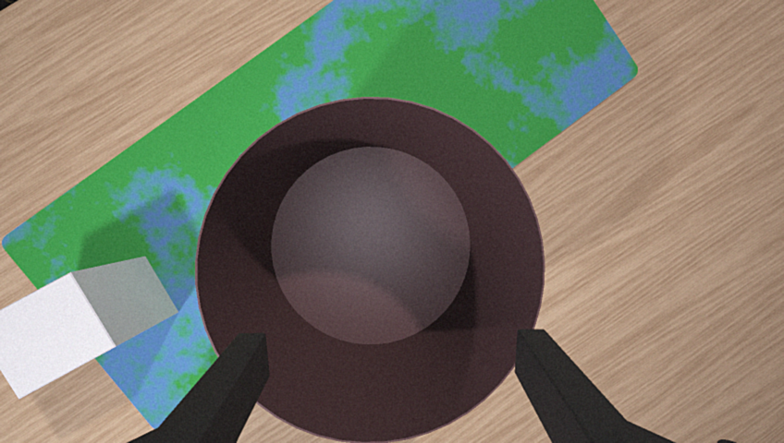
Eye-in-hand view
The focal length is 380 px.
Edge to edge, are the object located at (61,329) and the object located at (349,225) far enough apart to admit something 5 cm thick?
Yes
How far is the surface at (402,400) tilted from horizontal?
89 degrees
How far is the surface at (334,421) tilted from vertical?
0 degrees
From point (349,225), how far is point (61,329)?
22 cm
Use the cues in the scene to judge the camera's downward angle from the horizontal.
86 degrees
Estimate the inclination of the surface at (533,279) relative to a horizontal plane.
90 degrees
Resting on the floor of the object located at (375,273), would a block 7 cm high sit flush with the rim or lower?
Yes
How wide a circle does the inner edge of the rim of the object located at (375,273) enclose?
19 cm
